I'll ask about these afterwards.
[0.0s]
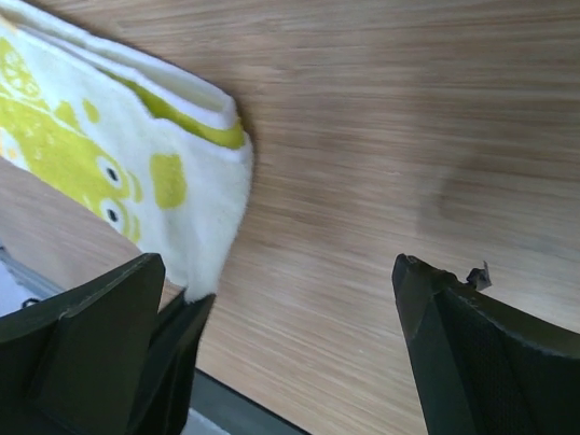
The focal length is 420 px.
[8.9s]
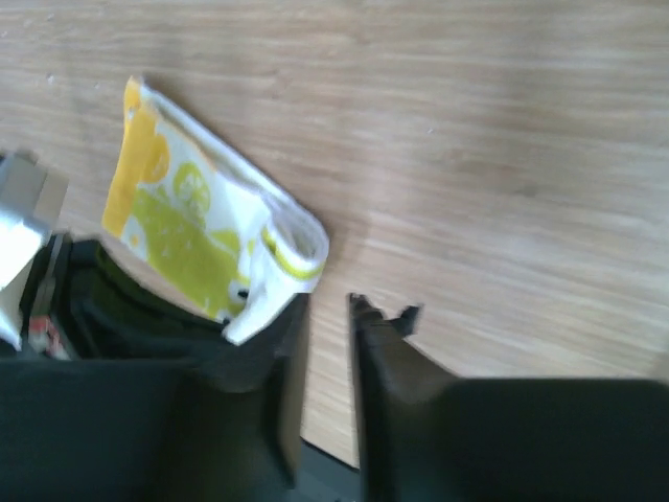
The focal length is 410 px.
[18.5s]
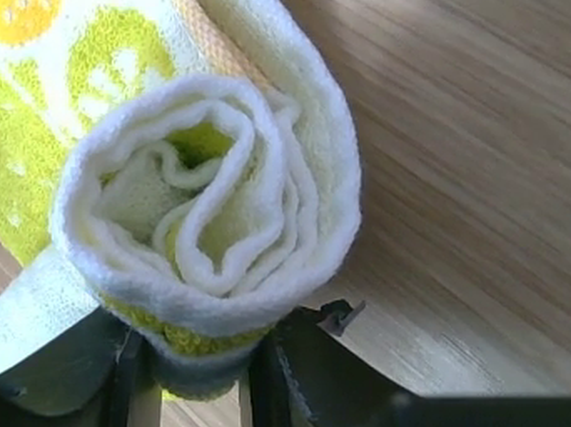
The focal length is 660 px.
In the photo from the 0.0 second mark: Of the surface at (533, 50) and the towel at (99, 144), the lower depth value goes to the surface at (533, 50).
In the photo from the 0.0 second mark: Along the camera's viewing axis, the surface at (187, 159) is 7.7 inches out.
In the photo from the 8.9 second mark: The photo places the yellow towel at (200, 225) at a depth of 11.5 inches.
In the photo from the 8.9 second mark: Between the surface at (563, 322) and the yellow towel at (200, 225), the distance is 9.2 inches.
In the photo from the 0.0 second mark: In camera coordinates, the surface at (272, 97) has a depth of 6.4 inches.
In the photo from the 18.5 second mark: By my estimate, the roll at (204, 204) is 3.9 inches from the camera.
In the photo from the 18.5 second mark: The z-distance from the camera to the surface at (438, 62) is 4.1 inches.
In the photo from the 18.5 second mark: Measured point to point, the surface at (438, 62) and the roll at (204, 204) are 1.7 inches apart.
